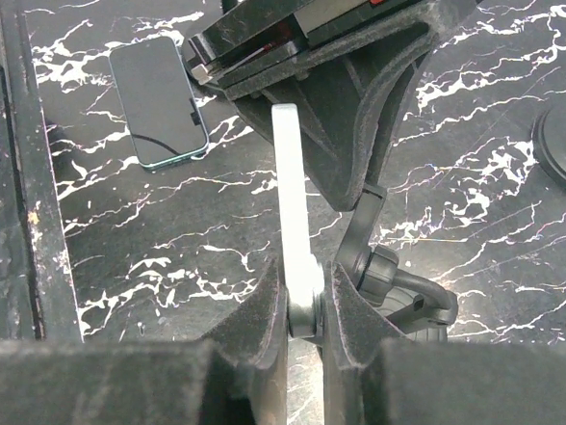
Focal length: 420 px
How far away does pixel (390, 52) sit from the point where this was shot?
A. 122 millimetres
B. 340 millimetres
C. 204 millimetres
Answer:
A. 122 millimetres
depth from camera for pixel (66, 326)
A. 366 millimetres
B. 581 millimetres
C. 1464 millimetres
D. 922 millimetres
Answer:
A. 366 millimetres
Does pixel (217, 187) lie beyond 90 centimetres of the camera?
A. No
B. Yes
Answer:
A. No
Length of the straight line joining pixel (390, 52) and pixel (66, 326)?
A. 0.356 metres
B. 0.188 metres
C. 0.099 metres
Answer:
A. 0.356 metres
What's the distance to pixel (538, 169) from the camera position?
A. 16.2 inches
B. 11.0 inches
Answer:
A. 16.2 inches
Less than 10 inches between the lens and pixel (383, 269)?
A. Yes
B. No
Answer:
A. Yes
